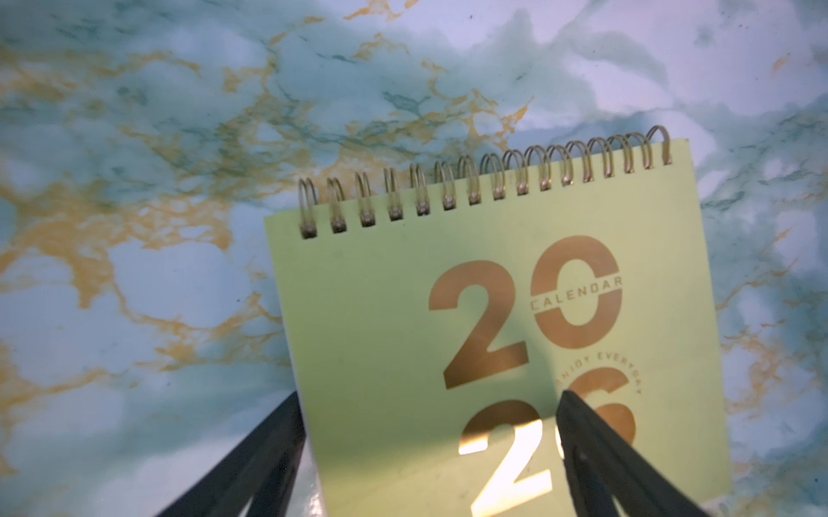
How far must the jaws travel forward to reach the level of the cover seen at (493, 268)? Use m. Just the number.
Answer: 0.02
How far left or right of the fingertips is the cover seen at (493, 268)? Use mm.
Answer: right 22
